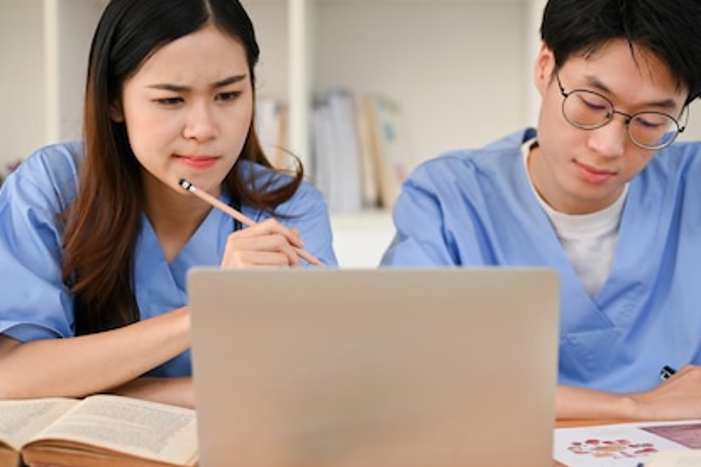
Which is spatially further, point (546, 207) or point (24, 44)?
point (24, 44)

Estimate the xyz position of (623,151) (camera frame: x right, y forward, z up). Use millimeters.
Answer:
(373, 1677, 112)

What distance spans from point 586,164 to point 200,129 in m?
0.53

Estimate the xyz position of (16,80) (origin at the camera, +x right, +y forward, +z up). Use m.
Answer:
(-0.83, 3.09, 0.38)

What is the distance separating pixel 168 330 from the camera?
154cm

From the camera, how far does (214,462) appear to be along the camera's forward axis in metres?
1.16

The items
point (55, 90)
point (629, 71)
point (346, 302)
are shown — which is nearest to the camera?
point (346, 302)

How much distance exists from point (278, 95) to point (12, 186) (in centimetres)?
132

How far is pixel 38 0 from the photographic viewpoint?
3.05m

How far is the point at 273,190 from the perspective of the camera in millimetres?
1884

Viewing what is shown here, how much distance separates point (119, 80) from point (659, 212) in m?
0.82

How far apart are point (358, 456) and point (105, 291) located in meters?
0.72

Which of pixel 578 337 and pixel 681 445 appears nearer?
pixel 681 445

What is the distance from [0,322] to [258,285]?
0.67 meters

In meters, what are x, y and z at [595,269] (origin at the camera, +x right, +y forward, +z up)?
(0.37, 1.86, -0.05)

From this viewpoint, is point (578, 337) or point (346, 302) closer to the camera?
point (346, 302)

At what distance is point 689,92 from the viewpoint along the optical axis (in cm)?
172

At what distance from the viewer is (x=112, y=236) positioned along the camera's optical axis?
174 cm

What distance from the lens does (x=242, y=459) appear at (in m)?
1.16

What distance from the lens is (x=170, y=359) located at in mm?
1608

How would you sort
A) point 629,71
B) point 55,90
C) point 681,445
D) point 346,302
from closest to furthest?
point 346,302 → point 681,445 → point 629,71 → point 55,90

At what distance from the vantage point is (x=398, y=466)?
1155 millimetres

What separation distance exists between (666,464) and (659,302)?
0.66 metres
